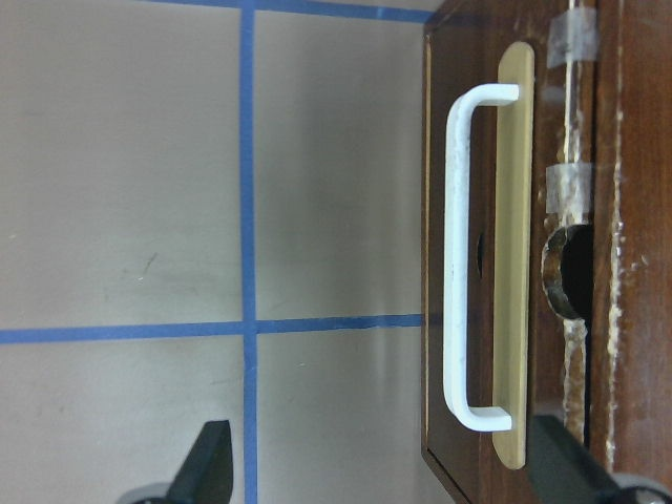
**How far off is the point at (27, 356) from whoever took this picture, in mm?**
roughly 343 mm

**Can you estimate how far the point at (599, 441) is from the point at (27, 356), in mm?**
roughly 357 mm

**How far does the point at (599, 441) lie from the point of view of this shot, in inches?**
roughly 8 in

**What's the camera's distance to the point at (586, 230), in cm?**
roughly 20 cm

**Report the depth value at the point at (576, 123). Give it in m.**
roughly 0.20 m

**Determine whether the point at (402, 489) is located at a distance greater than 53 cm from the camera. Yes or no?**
no

